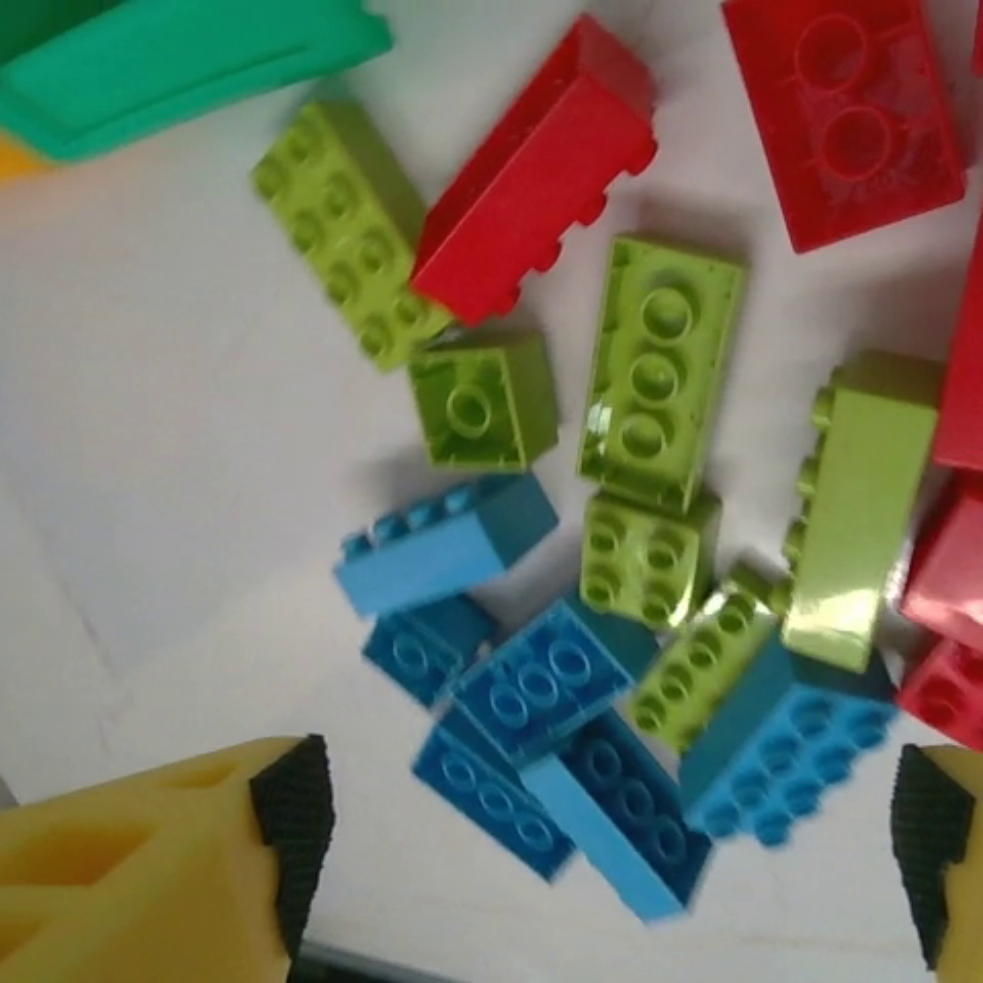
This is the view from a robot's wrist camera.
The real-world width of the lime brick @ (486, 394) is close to 4 cm.
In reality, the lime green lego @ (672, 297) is 3 cm wide.
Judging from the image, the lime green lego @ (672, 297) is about 6 cm long.
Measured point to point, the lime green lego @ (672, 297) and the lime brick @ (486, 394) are 5 cm apart.
